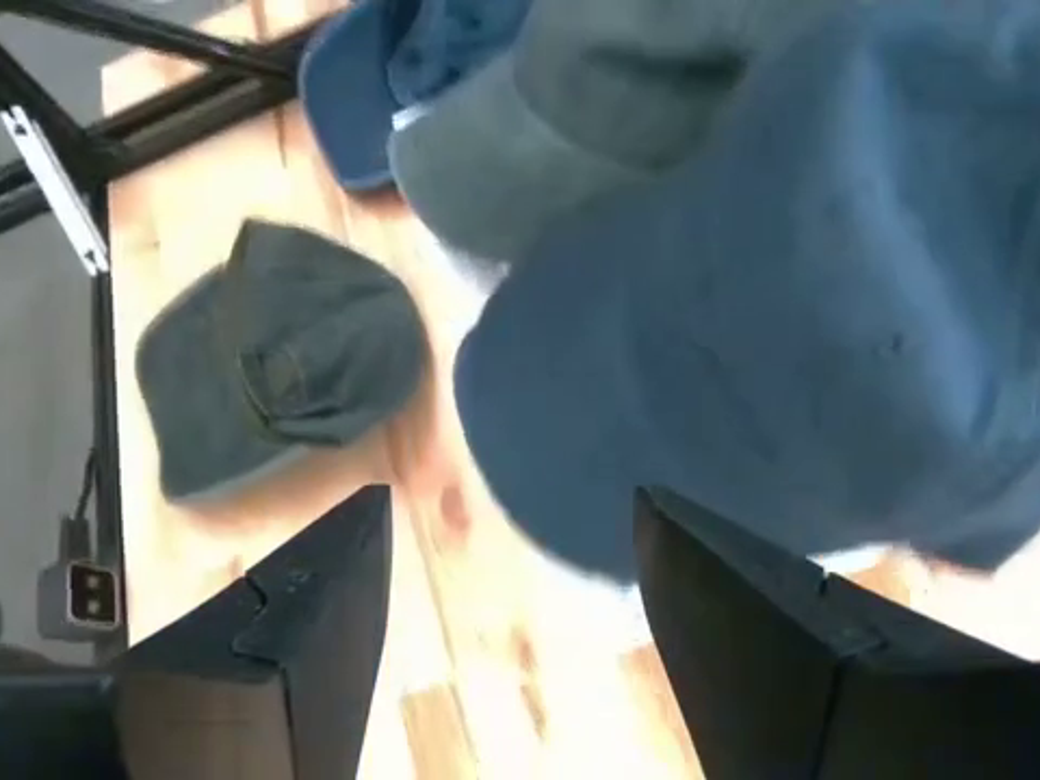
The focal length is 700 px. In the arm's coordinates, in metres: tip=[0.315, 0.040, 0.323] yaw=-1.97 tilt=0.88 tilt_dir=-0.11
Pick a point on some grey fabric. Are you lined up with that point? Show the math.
Grey fabric: at (583, 111)
Going straight down, the gripper lands at: (666, 681)
Gap right in the image ~ 0.008 m, ignoring height (the point only appears left of the landing spot because of the viewpoint)
Gap up in the image ~ 0.203 m
Image right, in the arm's axes = (cos(yaw), sin(yaw)) = (cos(-1.97), sin(-1.97)) = (-0.389, -0.921)
Image up, in the arm's axes = (-sin(yaw), cos(yaw)) = (0.921, -0.389)
Move = gap right * image right + gap up * image up = 0.008 * (-0.389, -0.921) + 0.203 * (0.921, -0.389) = (0.184, -0.086) m
Goal = tip + move = (0.315, 0.040) + (0.184, -0.086) = (0.499, -0.046) m
Length of the move = sqrt(0.184**2 + (-0.086)**2) = 0.203 m
Lined up (within 0.02 m)? 0.203 >= 0.02, so no
